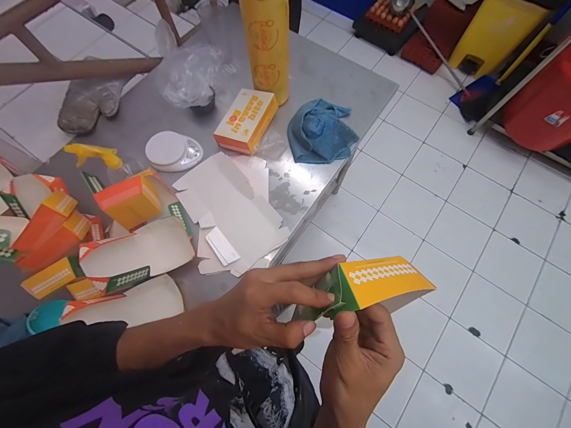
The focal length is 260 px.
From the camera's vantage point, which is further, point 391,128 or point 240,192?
point 391,128

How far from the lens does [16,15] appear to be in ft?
1.835

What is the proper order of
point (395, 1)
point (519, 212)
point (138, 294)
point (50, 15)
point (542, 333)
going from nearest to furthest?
point (138, 294) < point (50, 15) < point (542, 333) < point (519, 212) < point (395, 1)

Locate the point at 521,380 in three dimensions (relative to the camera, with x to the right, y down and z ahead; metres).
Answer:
(1.119, 0.791, 1.221)

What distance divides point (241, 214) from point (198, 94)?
348 millimetres

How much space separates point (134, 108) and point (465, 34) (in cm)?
207.7

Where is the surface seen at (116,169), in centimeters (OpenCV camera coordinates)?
(-40.6, -10.8, 62.0)

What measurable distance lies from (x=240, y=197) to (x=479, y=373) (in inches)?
57.06

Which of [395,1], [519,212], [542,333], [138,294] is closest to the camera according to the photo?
[138,294]

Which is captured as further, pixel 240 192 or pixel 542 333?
pixel 542 333

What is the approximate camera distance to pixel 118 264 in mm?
533

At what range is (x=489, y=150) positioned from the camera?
1639 mm

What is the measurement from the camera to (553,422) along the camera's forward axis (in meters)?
1.163

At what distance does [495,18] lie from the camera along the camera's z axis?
156.4 cm

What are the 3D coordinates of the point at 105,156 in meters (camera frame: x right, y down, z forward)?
(-0.409, -0.131, 0.584)

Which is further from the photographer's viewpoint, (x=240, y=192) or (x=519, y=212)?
(x=519, y=212)

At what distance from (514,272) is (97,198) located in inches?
75.20

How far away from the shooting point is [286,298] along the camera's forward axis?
0.729ft

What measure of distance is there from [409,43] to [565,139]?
113.8cm

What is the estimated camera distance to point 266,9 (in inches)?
21.00

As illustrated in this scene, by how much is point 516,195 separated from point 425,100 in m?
0.839

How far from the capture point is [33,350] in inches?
9.81

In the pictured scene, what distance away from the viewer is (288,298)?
222 mm
